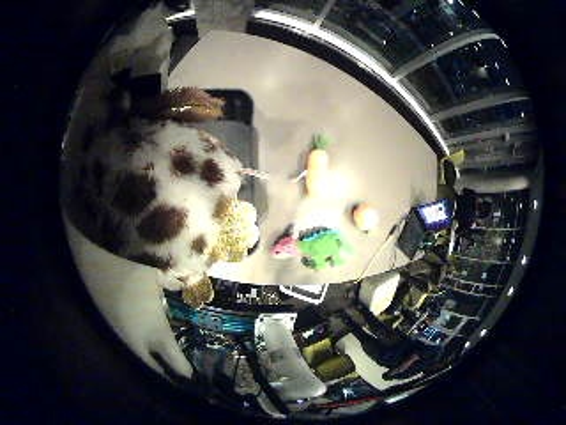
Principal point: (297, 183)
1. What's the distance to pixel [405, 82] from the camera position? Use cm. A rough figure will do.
144 cm
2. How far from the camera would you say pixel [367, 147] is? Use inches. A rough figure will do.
21 in
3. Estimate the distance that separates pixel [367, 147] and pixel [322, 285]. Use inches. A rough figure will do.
45 in
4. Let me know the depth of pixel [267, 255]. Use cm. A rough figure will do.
38 cm
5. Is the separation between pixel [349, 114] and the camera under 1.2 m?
yes
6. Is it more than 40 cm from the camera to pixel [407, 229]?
yes
